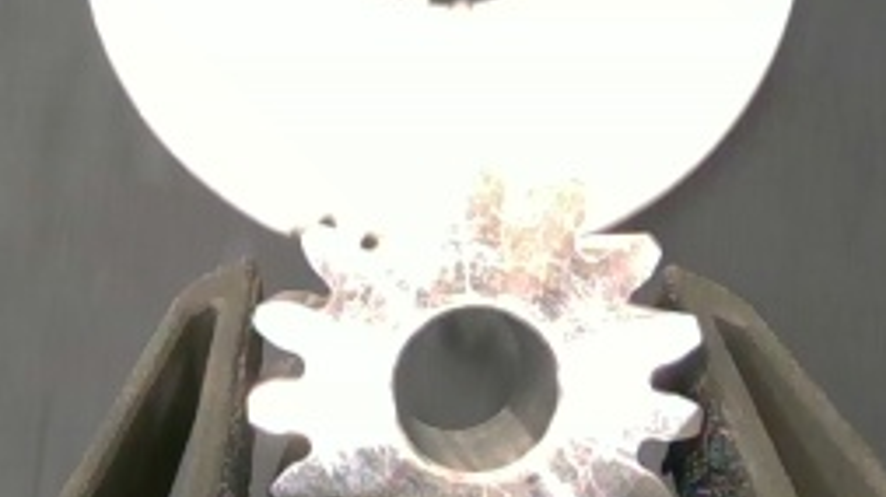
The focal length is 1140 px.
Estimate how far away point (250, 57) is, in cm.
21.6
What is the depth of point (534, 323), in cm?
10.1
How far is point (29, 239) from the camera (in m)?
0.220
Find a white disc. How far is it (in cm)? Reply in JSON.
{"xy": [334, 96], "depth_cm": 21.6}
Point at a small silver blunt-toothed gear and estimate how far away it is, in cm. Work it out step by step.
Location: (527, 407)
Endpoints: (297, 376), (699, 410)
Size in the image = sqrt((699 - 297)**2 + (410 - 376)**2) = 403 px
Physical size ~ 3.6 cm
Distance from the camera = focal length * physical size / size in the image = 1140 * 3.6 / 403 = 10.2 cm
